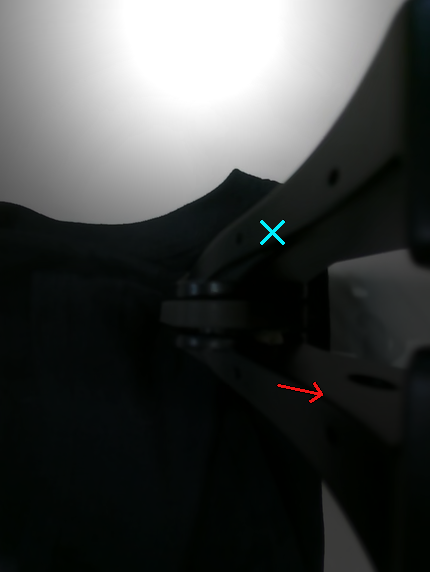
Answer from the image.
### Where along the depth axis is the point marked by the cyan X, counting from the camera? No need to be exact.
3 inches

